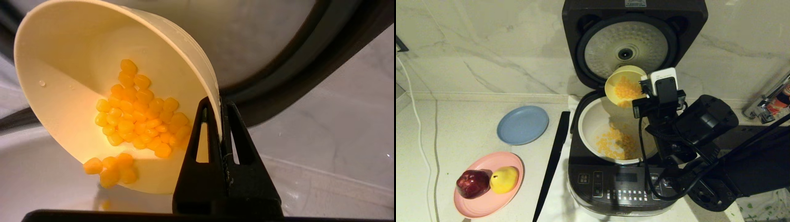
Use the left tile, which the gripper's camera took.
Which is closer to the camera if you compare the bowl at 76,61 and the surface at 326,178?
It's the bowl at 76,61.
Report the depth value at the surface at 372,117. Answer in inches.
13.0 inches.
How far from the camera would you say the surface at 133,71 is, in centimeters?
Approximately 17.9 centimeters.
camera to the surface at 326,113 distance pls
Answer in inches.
Close to 13.4 inches.
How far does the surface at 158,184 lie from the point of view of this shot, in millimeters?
That's 180 millimeters.
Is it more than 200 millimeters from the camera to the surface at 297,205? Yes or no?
Yes.
